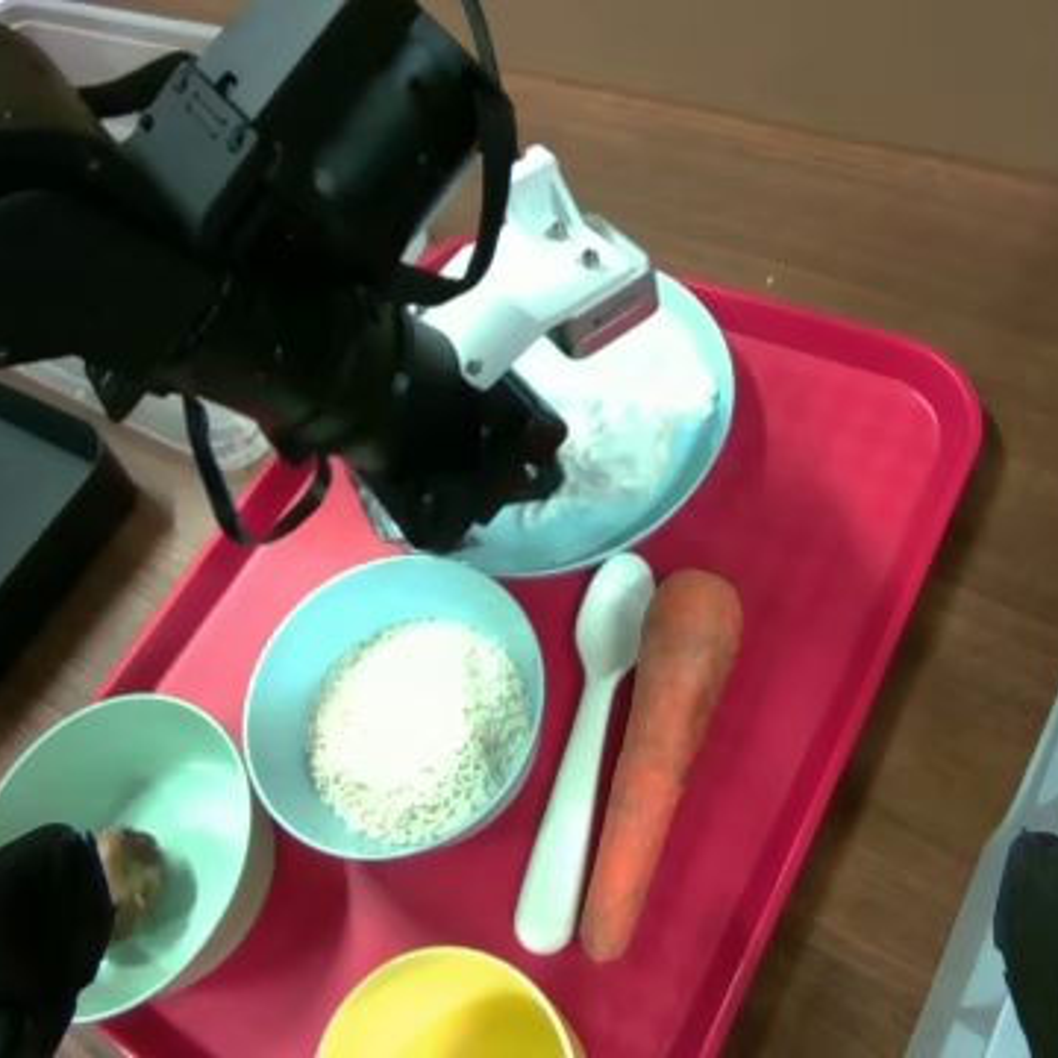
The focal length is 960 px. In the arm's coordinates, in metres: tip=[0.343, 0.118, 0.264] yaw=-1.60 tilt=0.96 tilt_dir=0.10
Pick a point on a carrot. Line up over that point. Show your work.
Carrot: pixel (695, 618)
Where the gripper would land: (689, 1019)
Error right in the image ≈ 0.012 m
Error up in the image ≈ 0.132 m
Image right, in the arm's axes = (cos(yaw), sin(yaw)) = (cos(-1.60), sin(-1.60)) = (-0.029, -1.000)
Image up, in the arm's axes = (-sin(yaw), cos(yaw)) = (1.000, -0.029)
Move = error right · image right + error up · image up = 0.012 · (-0.029, -1.000) + 0.132 · (1.000, -0.029) = (0.132, -0.016) m
Goal = tip + move = (0.343, 0.118) + (0.132, -0.016) = (0.475, 0.102) m
Distance to move = √(0.132² + (-0.016)²) = 0.133 m
Lined up to begin with (within 0.02 m)? 0.133 ≥ 0.02, so no
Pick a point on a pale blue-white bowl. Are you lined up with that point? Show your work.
Pale blue-white bowl: pixel (401, 589)
Where the gripper would land: (689, 1019)
Error right in the image ≈ -0.108 m
Error up in the image ≈ 0.158 m
Image right, in the arm's axes = (cos(yaw), sin(yaw)) = (cos(-1.60), sin(-1.60)) = (-0.029, -1.000)
Image up, in the arm's axes = (-sin(yaw), cos(yaw)) = (1.000, -0.029)
Move = error right · image right + error up · image up = -0.108 · (-0.029, -1.000) + 0.158 · (1.000, -0.029) = (0.161, 0.103) m
Goal = tip + move = (0.343, 0.118) + (0.161, 0.103) = (0.504, 0.221) m
Distance to move = √(0.161² + 0.103²) = 0.191 m
Lined up (within 0.02 m)? 0.191 ≥ 0.02, so no
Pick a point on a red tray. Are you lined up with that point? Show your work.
Red tray: pixel (812, 518)
Where the gripper would land: (689, 1019)
Error right in the image ≈ 0.063 m
Error up in the image ≈ 0.191 m
Image right, in the arm's axes = (cos(yaw), sin(yaw)) = (cos(-1.60), sin(-1.60)) = (-0.029, -1.000)
Image up, in the arm's axes = (-sin(yaw), cos(yaw)) = (1.000, -0.029)
Move = error right · image right + error up · image up = 0.063 · (-0.029, -1.000) + 0.191 · (1.000, -0.029) = (0.189, -0.069) m
Goal = tip + move = (0.343, 0.118) + (0.189, -0.069) = (0.532, 0.049) m
Distance to move = √(0.189² + (-0.069)²) = 0.201 m
Lined up (within 0.02 m)? 0.201 ≥ 0.02, so no
